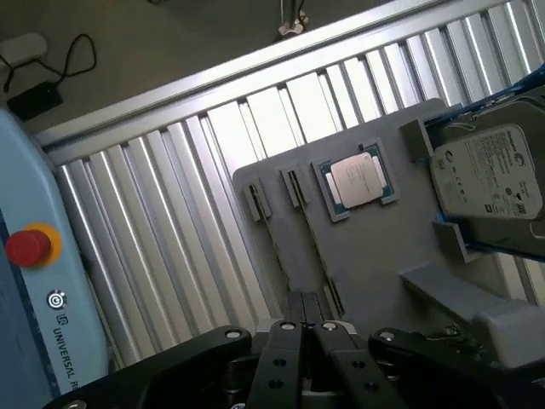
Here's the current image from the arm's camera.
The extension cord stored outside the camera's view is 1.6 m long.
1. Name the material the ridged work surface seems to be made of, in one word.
Metal
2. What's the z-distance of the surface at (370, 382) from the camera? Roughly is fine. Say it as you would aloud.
three inches
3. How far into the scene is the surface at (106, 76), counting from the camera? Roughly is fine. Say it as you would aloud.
forty-seven inches
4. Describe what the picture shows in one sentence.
A black gripper is seen above a grey fixture holding a processor chip and a hard drive on a ridged surface, with a blue robot control pendant at the left.
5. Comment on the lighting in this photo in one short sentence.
Bright light reflects off the ridged surface, leaving some areas nearly white.
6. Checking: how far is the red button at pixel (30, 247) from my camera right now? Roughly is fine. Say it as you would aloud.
ten inches
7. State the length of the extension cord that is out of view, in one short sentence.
The extension cord is 1.6 m long.
